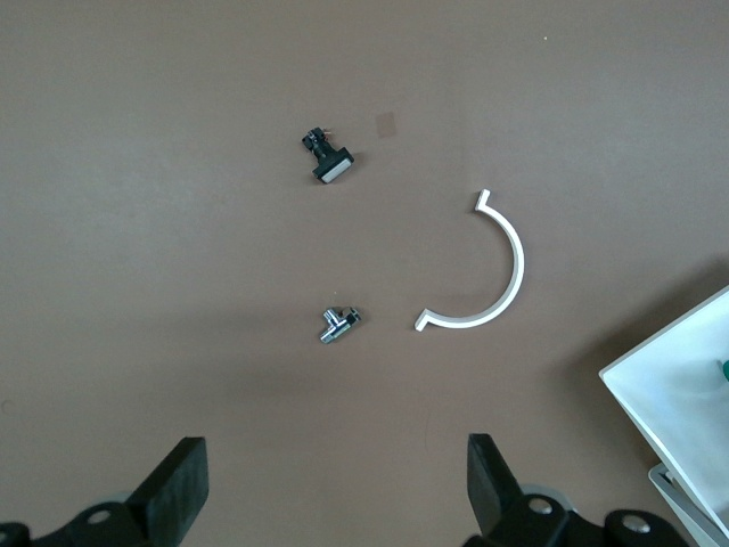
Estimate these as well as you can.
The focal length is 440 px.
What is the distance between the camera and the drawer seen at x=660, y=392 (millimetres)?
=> ~518 mm
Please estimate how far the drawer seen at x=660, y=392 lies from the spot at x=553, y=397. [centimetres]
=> ~12.1 cm
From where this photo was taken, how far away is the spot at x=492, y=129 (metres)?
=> ~0.543 m
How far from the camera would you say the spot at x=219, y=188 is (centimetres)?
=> ~58.3 cm
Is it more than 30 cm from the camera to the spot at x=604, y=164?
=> Yes
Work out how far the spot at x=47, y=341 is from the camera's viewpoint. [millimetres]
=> ~634 mm
